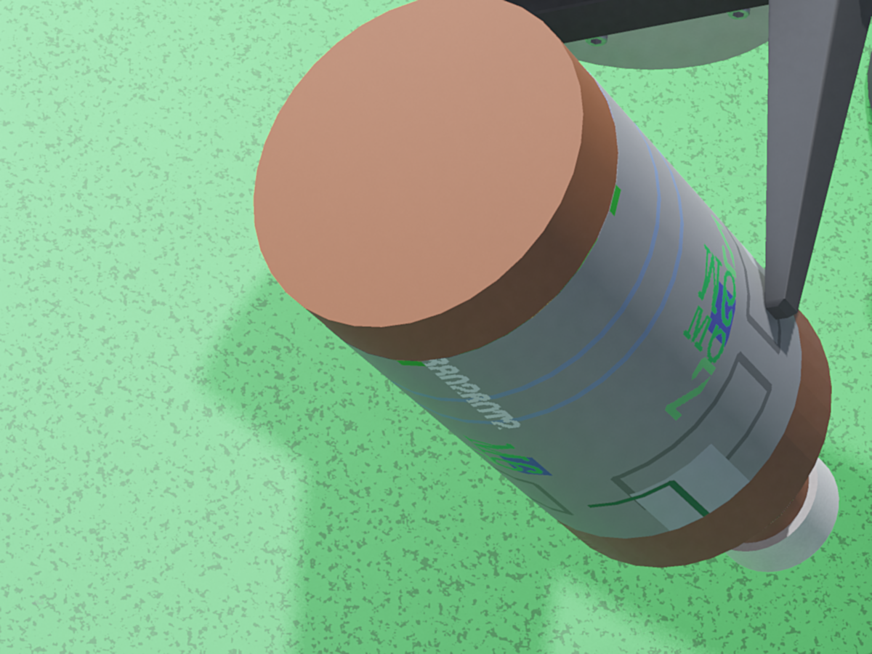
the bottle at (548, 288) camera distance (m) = 0.550
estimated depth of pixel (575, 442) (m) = 0.590
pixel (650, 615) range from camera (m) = 0.865
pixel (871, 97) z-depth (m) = 0.966
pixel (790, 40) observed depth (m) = 0.633
